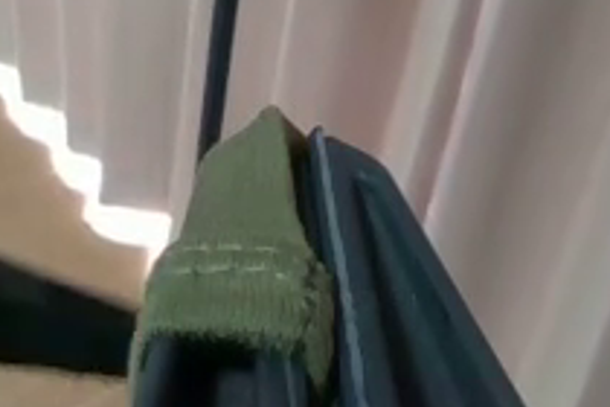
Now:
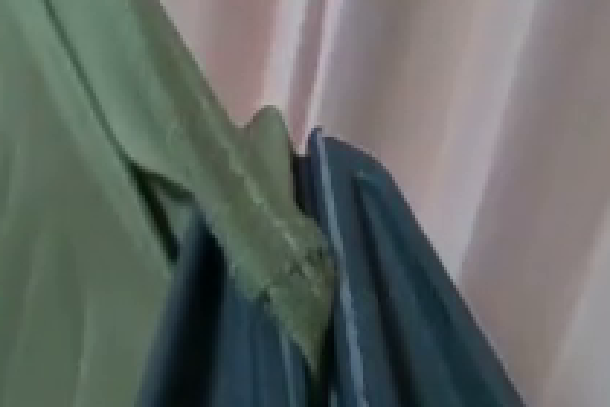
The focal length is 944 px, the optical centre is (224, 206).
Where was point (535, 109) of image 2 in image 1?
out of view
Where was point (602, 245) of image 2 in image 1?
out of view
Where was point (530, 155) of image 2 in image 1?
out of view
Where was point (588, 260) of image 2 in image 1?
out of view
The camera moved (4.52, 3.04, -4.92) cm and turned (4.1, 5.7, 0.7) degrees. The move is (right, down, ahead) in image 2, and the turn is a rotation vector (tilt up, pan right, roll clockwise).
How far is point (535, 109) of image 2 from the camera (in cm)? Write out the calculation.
Same point in image 1: out of view, so can't triangulate
Depth: about 74.3 cm
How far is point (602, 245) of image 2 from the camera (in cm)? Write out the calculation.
Same point in image 1: out of view, so can't triangulate
Depth: about 74.2 cm
